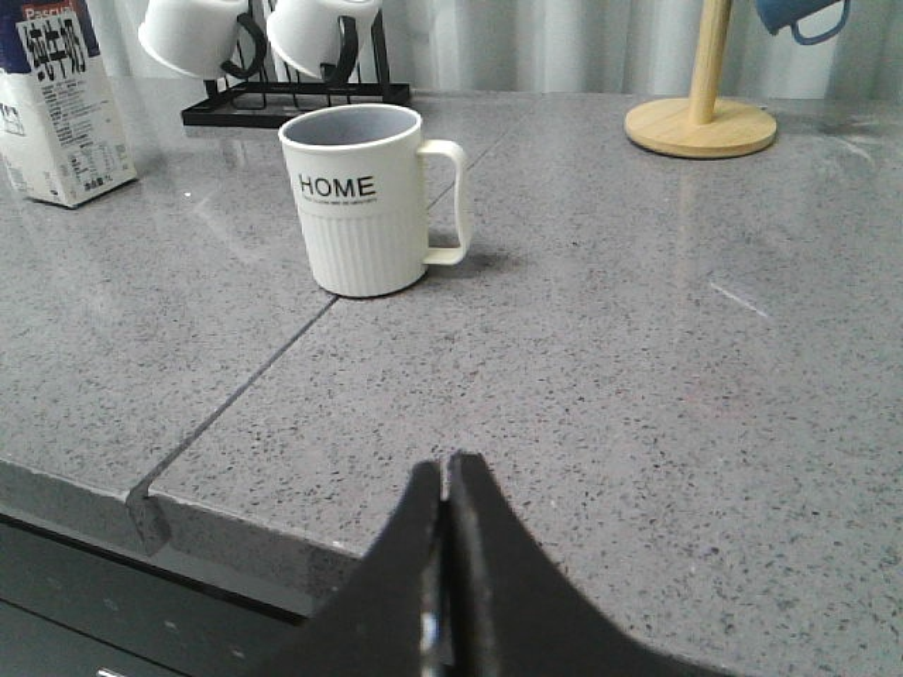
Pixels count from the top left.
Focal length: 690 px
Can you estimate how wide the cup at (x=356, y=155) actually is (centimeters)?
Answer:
Close to 10.0 cm.
